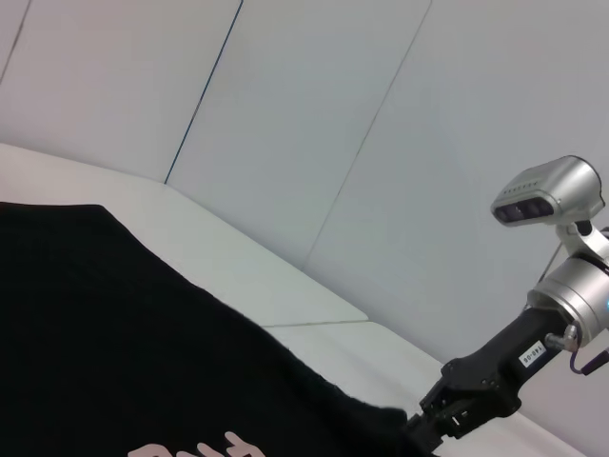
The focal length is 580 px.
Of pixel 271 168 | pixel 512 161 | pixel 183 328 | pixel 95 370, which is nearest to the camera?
pixel 95 370

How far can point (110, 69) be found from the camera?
1076mm

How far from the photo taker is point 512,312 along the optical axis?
93.5cm

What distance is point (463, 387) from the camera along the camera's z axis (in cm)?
51.9

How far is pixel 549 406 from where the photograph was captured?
35.62 inches

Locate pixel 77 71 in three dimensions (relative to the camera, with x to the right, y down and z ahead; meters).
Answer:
(-0.390, -0.285, 1.036)

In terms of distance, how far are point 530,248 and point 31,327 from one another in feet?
2.440

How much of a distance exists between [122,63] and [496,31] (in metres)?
0.665

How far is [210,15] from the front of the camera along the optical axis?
1.169 meters

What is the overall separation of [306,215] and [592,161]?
0.496 metres

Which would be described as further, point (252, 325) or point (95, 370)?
point (252, 325)

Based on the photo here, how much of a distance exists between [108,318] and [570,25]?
81.1 centimetres

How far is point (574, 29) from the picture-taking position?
35.81 inches

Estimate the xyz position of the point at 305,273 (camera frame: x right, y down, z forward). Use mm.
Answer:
(16, 81, 1124)

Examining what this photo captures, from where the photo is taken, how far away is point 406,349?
3.115 feet

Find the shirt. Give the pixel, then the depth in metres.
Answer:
[115,344], 0.512 metres

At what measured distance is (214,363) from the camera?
1.858 feet

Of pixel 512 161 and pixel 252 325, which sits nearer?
pixel 252 325
